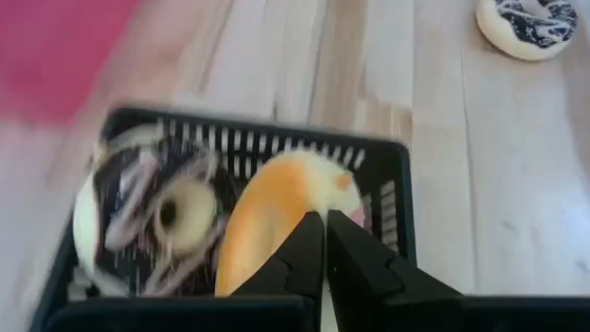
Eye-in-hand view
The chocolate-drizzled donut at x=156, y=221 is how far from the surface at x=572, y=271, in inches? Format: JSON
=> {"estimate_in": 10.2}
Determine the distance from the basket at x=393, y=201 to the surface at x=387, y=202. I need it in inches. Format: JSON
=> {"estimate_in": 0.2}
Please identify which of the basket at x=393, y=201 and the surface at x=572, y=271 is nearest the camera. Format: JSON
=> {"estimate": "basket at x=393, y=201"}
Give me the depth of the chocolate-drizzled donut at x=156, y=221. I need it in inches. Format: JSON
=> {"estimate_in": 5.7}
